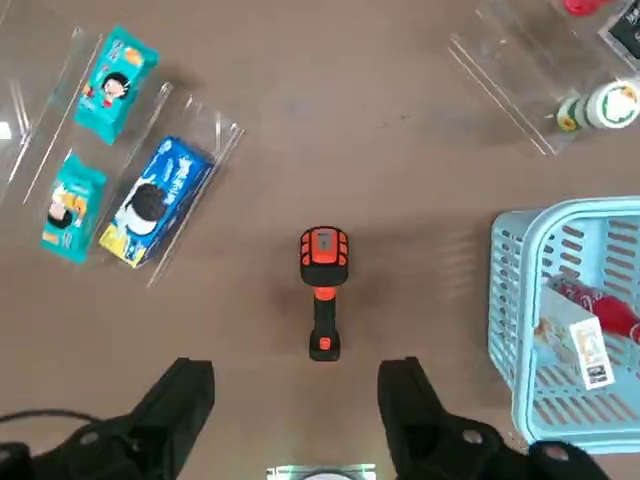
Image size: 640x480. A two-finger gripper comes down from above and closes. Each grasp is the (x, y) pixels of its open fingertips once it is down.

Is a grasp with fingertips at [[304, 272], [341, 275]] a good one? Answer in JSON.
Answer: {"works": false, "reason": "too_narrow"}

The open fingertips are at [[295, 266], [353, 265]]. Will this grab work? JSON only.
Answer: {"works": true}

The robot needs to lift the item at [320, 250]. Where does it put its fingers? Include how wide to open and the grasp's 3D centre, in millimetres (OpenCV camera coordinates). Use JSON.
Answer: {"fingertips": [[293, 257], [354, 257]], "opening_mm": 88, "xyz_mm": [1, 19, 555]}

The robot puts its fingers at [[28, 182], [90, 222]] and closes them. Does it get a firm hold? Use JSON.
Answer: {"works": false, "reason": "finger_hits_object"}

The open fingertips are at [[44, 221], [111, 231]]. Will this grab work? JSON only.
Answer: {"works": true}

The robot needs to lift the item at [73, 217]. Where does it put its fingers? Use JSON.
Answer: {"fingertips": [[50, 192], [111, 230]]}

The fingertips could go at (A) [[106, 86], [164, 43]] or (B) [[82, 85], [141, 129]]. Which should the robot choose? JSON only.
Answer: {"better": "B", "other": "finger_hits_object"}

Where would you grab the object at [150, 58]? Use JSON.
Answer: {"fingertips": [[89, 69], [153, 110]]}

